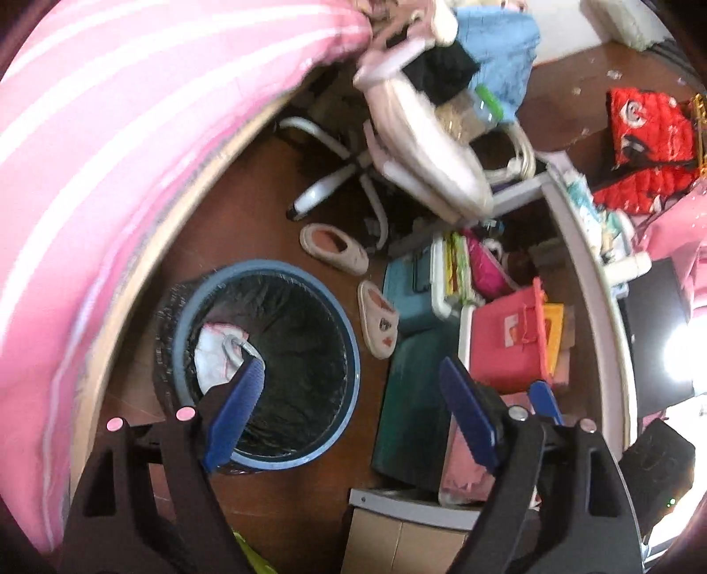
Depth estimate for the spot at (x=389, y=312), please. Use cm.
The spot at (x=389, y=312) sits about 88.5 cm away.
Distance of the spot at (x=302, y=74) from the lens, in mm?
About 416 mm.
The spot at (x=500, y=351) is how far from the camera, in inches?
22.7 in.
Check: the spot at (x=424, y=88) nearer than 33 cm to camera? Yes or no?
no
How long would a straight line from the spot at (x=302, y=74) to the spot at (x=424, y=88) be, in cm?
It's about 40.1 cm.
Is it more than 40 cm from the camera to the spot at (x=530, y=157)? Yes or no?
yes
